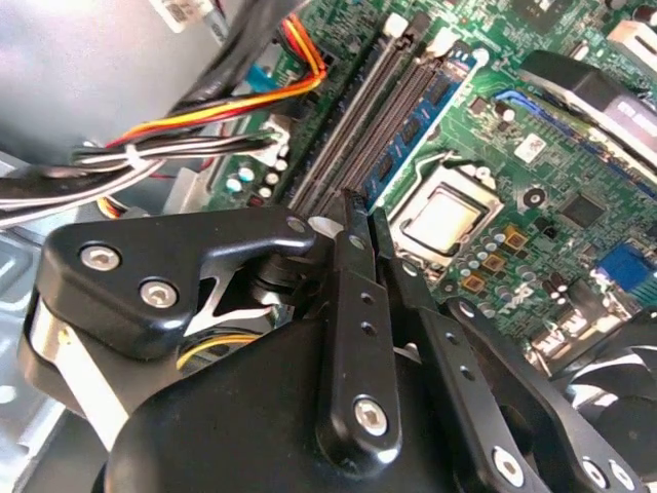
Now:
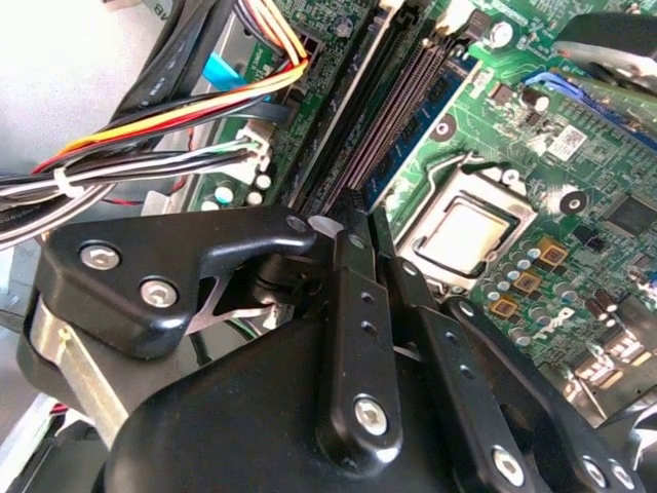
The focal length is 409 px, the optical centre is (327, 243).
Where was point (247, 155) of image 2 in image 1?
[271, 143]
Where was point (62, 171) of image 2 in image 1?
[132, 146]
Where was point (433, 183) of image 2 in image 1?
[420, 174]
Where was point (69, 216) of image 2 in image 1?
[126, 184]
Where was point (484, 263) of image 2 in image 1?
[458, 244]
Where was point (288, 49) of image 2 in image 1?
[311, 63]
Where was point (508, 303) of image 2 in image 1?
[477, 280]
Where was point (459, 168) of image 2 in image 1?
[441, 164]
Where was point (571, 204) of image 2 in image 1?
[532, 199]
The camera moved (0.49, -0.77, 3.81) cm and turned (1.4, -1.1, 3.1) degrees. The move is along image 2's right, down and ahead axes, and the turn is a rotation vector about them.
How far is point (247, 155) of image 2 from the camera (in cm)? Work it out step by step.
Same point in image 1: (271, 143)
Lens distortion: small
Without the rotation = (271, 143) rotated by (-1.4, 1.1, -3.1) degrees = (274, 157)
Shift in x = 274 - 247 = 27 px
Pixels from centre = 274 - 327 = -53 px
Depth = (focal length * move right - pixels from centre * move ahead) / shift = (409 * 0.49 - (-53) * 3.81) / 27 = (200.41 - (-201.93)) / 27 = 402.34 / 27 = 14.9 cm
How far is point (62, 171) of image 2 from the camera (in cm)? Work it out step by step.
Same point in image 1: (132, 146)
Lens distortion: small
Without the rotation = (132, 146) rotated by (-1.4, 1.1, -3.1) degrees = (138, 168)
Shift in x = 138 - 62 = 76 px
Pixels from centre = 138 - 327 = -189 px
Depth = (focal length * move right - pixels from centre * move ahead) / shift = (409 * 0.49 - (-189) * 3.81) / 76 = (200.41 - (-720.09)) / 76 = 920.5 / 76 = 12.1 cm
